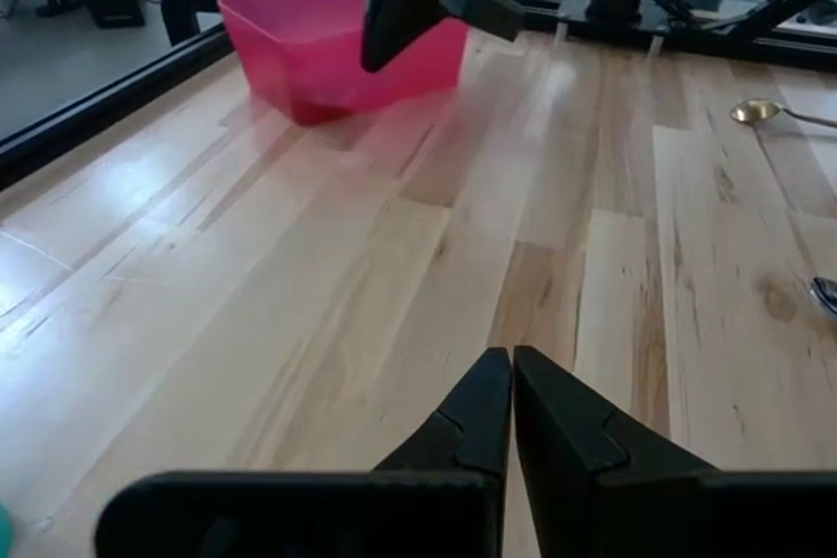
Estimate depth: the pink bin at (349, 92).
Along the camera's viewing axis, the pink bin at (349, 92) is 0.403 meters out.
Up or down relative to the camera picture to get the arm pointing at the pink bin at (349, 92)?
In this camera frame, the fingers aim at the pink bin at (349, 92) once they move up.
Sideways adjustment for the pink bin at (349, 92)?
In the left-right direction, the pink bin at (349, 92) is displaced from the claw by 0.107 meters to the left.
